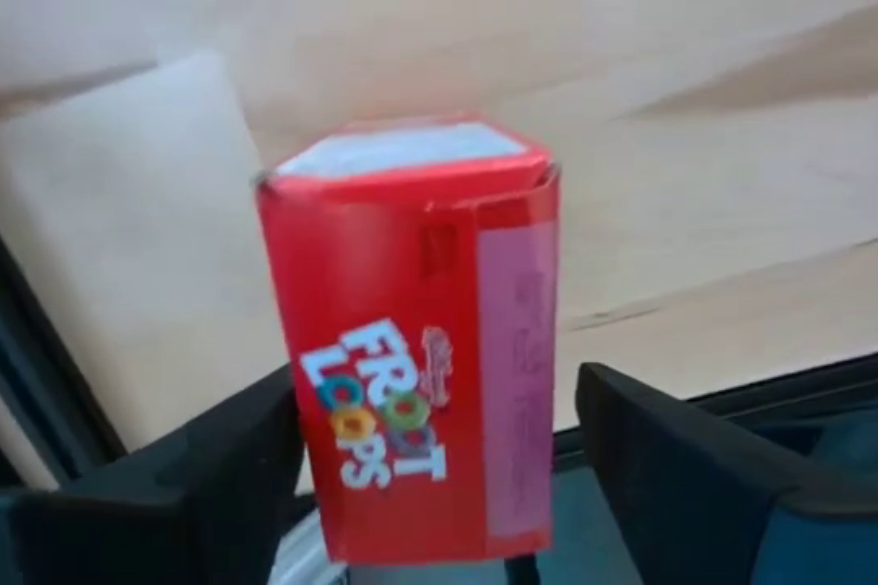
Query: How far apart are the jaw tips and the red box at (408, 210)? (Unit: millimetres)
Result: 50 mm
